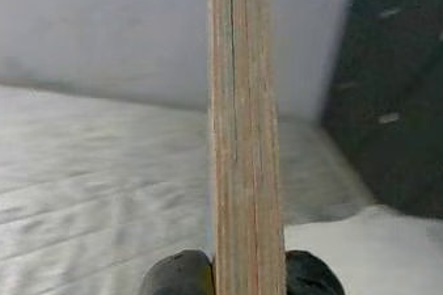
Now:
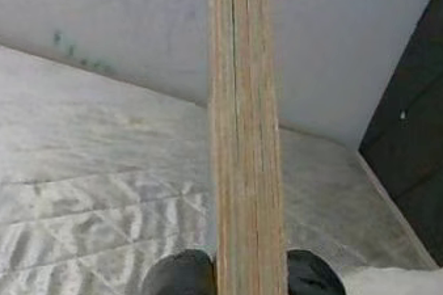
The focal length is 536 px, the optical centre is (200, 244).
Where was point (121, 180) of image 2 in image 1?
[69, 184]
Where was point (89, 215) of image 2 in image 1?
[35, 219]
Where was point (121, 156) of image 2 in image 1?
[71, 163]
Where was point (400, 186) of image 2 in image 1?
[350, 152]
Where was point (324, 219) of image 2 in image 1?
hidden
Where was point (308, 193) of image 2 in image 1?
hidden
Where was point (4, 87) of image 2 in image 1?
out of view
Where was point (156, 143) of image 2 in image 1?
[107, 147]
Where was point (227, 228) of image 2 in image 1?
moved
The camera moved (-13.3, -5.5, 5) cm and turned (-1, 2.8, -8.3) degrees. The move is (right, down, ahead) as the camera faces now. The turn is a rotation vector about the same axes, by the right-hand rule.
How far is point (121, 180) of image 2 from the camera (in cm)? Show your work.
Same point in image 1: (69, 184)
Lens distortion: small
Corrected for the turn = (69, 184) rotated by (1, -2.8, 8.3) degrees = (52, 153)
Disparity in x = 52 − 121 = -69 px
Pixels from centre = 52 − 200 = -148 px
Depth = (focal length × move right − pixels from centre × move ahead) / disparity = (536 × (-13.3) − (-148) × 5) / (-69) = (-7128.8 − (-740)) / (-69) = -6388.8 / (-69) = 92.6 cm
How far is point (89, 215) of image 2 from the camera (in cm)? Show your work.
Same point in image 1: (35, 219)
Lens distortion: small
Corrected for the turn = (35, 219) rotated by (1, -2.8, 8.3) degrees = (12, 183)
Disparity in x = 12 − 89 = -77 px
Pixels from centre = 12 − 200 = -188 px
Depth = (focal length × move right − pixels from centre × move ahead) / disparity = (536 × (-13.3) − (-188) × 5) / (-77) = (-7128.8 − (-940)) / (-77) = -6188.8 / (-77) = 80.4 cm
